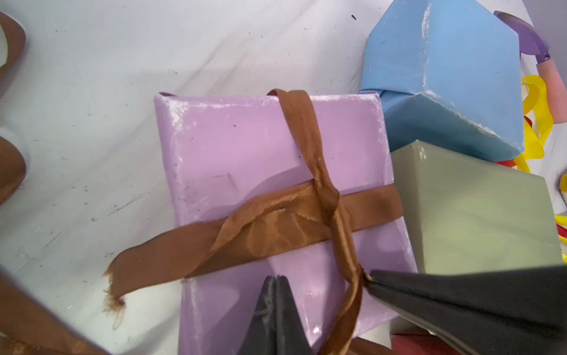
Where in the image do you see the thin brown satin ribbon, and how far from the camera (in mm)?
[276,233], 98 mm

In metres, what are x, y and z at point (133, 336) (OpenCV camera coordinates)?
(-0.103, 0.107, 0.140)

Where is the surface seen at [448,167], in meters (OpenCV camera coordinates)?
(0.142, -0.005, 0.167)

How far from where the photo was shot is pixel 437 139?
185 mm

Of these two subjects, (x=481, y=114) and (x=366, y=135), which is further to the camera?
(x=481, y=114)

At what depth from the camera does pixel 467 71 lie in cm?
17.1

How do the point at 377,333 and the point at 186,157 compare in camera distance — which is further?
the point at 377,333

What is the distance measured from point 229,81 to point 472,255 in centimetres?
24.8

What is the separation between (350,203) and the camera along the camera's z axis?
114 mm

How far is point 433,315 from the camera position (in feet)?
0.264

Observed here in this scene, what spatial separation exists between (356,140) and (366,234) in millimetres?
54

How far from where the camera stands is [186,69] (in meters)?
0.182

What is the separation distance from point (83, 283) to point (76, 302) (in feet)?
0.038

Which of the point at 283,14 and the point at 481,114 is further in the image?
the point at 283,14

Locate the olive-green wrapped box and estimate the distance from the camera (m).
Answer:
(475, 215), 0.165 m

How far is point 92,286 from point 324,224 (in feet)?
0.541

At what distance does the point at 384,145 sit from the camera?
13.1 centimetres

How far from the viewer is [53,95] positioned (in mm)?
150

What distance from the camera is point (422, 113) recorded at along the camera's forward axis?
164 mm

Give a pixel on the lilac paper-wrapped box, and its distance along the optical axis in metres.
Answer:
(245, 147), 0.103 metres
